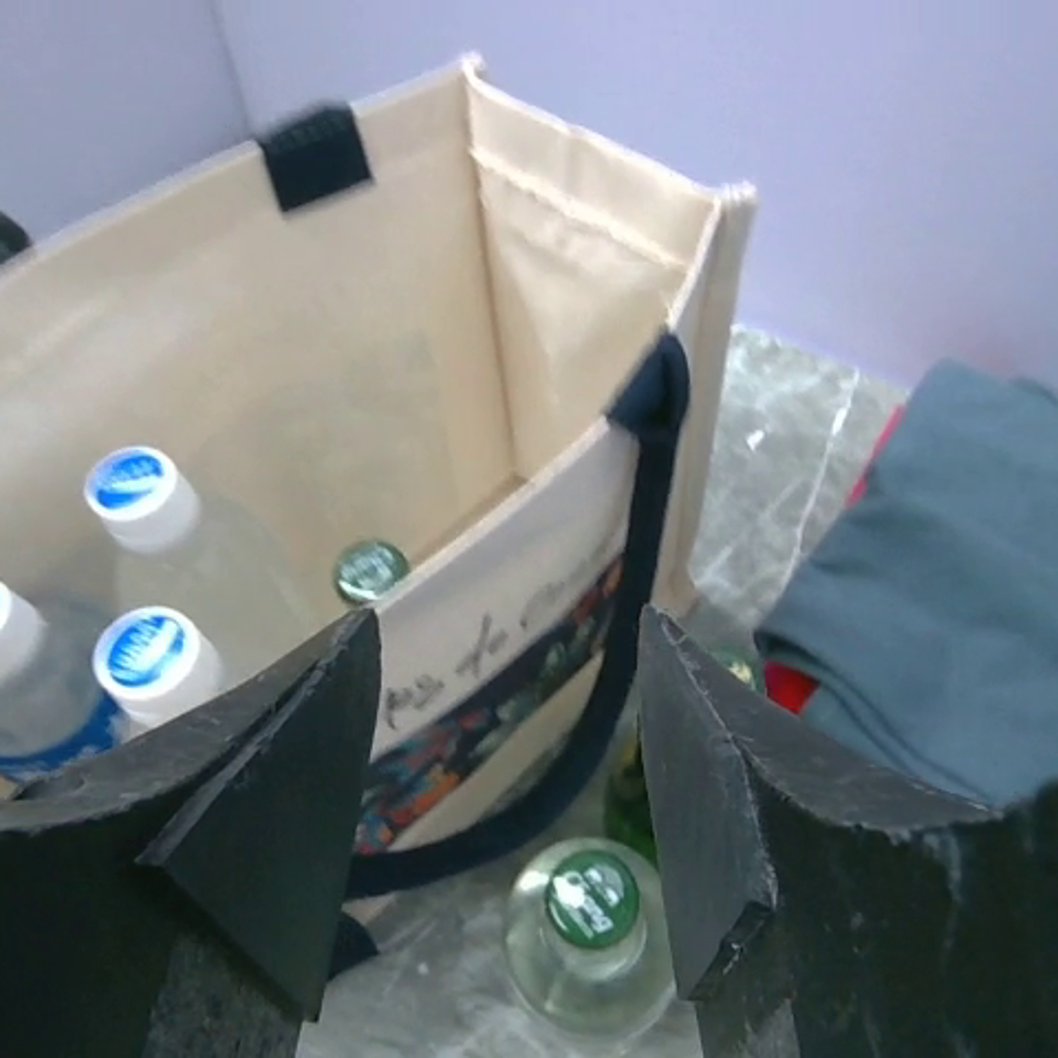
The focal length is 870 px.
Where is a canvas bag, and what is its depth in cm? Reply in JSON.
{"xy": [378, 318], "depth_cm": 38.4}
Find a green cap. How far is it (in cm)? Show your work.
Position in the image: (594, 893)
Edge pixels: (545, 900), (638, 900)
Size in pixels = 638 - 545 = 93 px
True size: about 2.6 cm
Depth = focal length * true size / size in pixels = 870 * 2.6 / 93 = 24.3 cm
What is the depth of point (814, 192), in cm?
52.1
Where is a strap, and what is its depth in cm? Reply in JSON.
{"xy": [653, 406], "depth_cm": 23.6}
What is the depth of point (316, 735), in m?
0.110
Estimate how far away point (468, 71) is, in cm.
33.0
